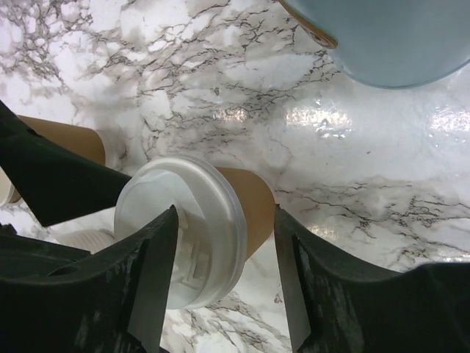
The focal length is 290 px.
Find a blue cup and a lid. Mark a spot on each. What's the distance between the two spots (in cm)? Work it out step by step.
Blue cup: at (387, 43), depth ≈ 11.3 cm
Lid: at (211, 249), depth ≈ 14.1 cm
Gap across the image ≈ 11.4 cm
Depth gap = 14.1 − 11.3 = 2.8 cm
Distance = √(gap across the image² + depth gap²) = √(11.4² + 2.8²) = 11.7 cm
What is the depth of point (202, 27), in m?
0.253
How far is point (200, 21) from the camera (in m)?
0.254
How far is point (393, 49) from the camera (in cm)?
11.9
